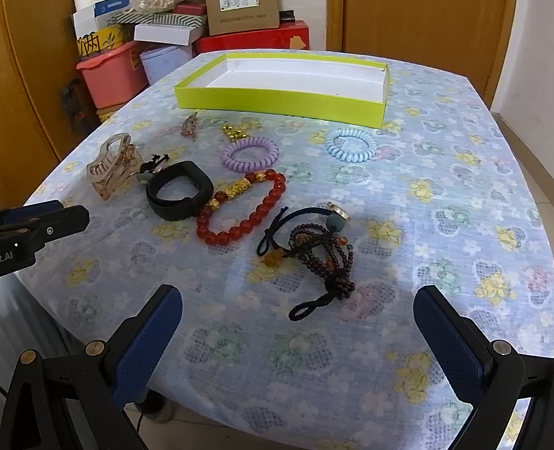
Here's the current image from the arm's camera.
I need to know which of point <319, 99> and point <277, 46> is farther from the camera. point <277, 46>
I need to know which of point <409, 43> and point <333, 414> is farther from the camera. point <409, 43>
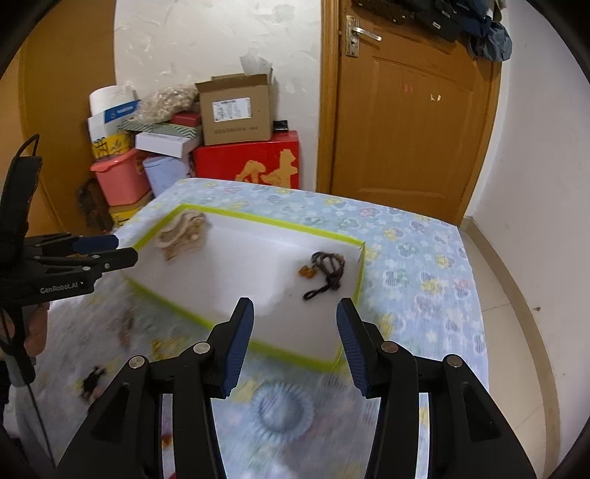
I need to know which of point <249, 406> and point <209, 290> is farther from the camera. point <209, 290>
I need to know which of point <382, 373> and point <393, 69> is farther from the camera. point <393, 69>
